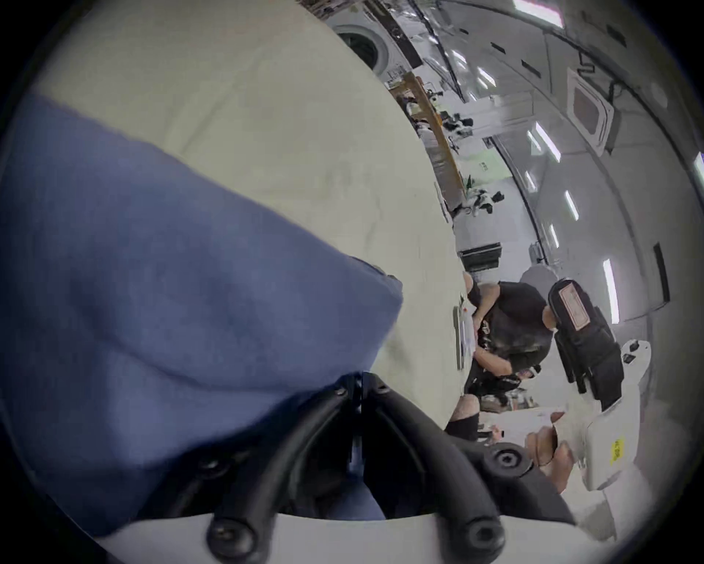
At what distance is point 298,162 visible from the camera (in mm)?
119

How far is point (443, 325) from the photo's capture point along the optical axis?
369 mm

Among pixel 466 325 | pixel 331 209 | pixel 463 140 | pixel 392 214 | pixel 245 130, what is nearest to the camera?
pixel 245 130

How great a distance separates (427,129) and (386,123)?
421.7 cm

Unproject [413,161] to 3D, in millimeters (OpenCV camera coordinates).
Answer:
(158, -315, 472)

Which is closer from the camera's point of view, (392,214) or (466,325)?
(392,214)

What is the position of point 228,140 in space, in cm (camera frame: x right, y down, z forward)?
(-6.3, -7.2, 7.7)

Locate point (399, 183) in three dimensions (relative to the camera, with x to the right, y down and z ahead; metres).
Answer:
(0.073, -0.155, 0.298)

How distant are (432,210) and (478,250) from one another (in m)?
5.373

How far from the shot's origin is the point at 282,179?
0.107 m

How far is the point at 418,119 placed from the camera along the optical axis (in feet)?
13.226

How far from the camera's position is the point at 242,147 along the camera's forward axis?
84mm

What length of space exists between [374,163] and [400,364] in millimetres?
235

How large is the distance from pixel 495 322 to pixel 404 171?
100.2 centimetres

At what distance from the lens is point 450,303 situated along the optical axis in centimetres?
46.2

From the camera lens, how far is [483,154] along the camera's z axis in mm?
3965

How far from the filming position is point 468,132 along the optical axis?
4.632 metres

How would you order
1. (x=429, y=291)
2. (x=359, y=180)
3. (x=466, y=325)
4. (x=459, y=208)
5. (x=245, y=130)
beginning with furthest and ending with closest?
(x=459, y=208) > (x=466, y=325) > (x=429, y=291) > (x=359, y=180) > (x=245, y=130)

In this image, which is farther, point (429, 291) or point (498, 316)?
point (498, 316)

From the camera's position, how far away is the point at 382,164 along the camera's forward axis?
25.3 cm

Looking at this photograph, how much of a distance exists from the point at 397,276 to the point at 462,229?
16.130 feet

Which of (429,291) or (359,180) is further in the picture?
(429,291)

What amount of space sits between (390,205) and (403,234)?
1.65 inches
